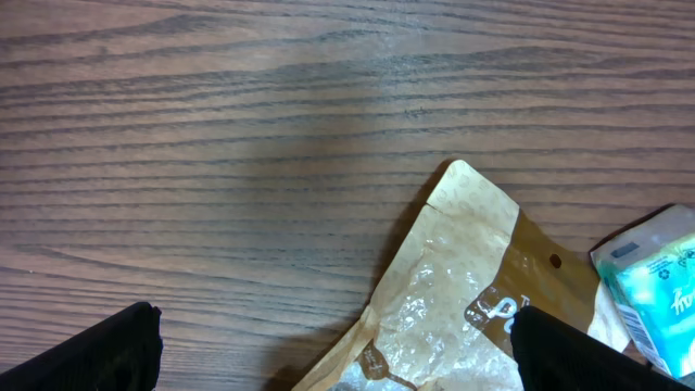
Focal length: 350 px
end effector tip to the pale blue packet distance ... 6 inches
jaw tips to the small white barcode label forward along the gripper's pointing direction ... 3 inches
